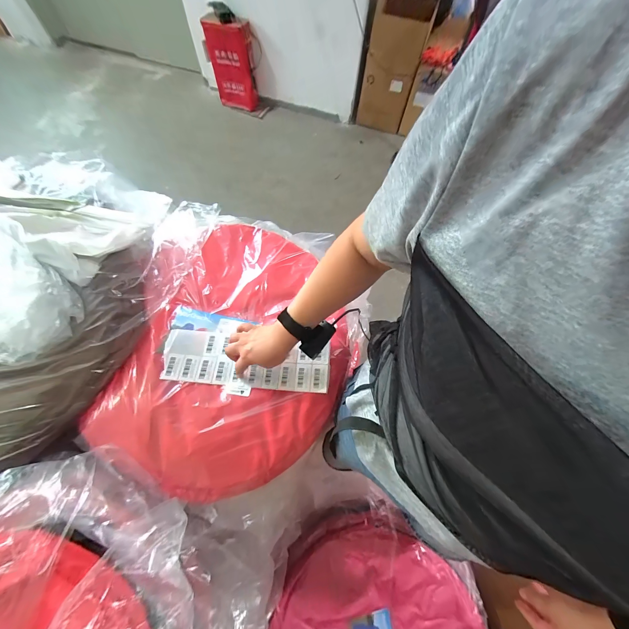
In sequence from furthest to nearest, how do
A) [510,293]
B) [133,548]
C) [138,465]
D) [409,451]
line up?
[138,465] → [133,548] → [409,451] → [510,293]

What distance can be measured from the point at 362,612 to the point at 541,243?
3.213ft

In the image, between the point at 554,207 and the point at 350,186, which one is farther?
the point at 350,186

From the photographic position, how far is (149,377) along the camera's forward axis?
506 millimetres

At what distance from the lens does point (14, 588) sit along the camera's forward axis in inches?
12.68

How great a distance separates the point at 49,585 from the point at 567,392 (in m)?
0.59

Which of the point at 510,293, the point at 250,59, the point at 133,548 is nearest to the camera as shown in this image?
the point at 510,293

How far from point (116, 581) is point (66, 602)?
0.160 ft

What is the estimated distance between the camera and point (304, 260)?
0.61 meters

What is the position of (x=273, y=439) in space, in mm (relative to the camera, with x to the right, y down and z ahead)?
(-71, 220, 464)

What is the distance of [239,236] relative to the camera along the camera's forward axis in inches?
24.85

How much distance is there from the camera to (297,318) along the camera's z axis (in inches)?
16.51

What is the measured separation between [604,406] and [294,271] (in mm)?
523

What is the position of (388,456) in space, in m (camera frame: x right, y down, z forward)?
(0.091, 0.175, 0.326)

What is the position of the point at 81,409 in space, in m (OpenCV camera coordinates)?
(-0.425, 0.173, 0.484)

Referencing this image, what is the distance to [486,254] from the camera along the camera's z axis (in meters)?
0.15

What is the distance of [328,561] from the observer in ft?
2.33

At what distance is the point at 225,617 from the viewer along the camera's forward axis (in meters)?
0.40

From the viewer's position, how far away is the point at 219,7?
5.212 ft

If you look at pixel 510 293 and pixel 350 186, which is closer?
pixel 510 293

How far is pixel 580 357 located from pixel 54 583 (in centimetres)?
59.7

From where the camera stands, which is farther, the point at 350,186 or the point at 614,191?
the point at 350,186

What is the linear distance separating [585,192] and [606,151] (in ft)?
0.06
